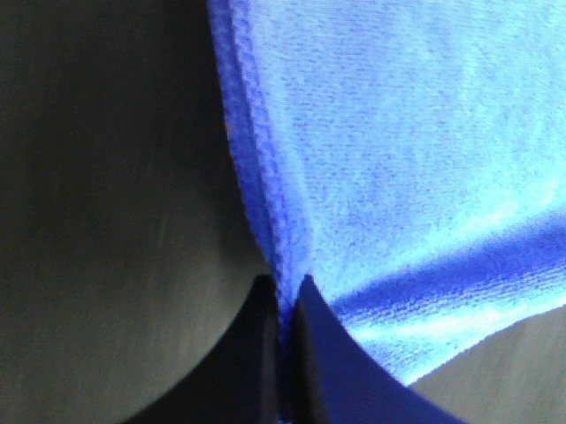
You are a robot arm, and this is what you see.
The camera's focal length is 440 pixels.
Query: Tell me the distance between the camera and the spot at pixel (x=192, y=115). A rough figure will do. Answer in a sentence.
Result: Seen from the camera, the spot at pixel (x=192, y=115) lies at a depth of 122 millimetres.
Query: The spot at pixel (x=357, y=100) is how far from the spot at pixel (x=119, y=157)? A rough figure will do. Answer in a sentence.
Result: Between the spot at pixel (x=119, y=157) and the spot at pixel (x=357, y=100), the distance is 75 millimetres.
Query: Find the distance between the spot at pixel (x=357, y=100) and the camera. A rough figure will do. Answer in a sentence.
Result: The estimated depth of the spot at pixel (x=357, y=100) from the camera is 142 millimetres.
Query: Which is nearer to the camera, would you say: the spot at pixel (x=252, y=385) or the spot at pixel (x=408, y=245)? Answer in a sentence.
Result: Looking at the spot at pixel (x=252, y=385) and the spot at pixel (x=408, y=245), the camera sits closer to the spot at pixel (x=252, y=385).
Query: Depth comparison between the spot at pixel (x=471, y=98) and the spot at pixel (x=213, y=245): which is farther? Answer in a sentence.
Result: Of the spot at pixel (x=471, y=98) and the spot at pixel (x=213, y=245), the one farther from the camera is the spot at pixel (x=471, y=98).
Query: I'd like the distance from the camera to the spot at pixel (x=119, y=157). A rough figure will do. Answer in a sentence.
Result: The distance between the lens and the spot at pixel (x=119, y=157) is 118 millimetres.
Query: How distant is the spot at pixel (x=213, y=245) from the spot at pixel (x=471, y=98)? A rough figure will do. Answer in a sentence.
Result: As the crow flies, the spot at pixel (x=471, y=98) to the spot at pixel (x=213, y=245) is 108 millimetres.
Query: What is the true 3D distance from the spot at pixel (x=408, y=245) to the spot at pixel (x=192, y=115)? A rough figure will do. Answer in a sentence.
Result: The spot at pixel (x=192, y=115) lies at a distance from the spot at pixel (x=408, y=245) of about 91 millimetres.
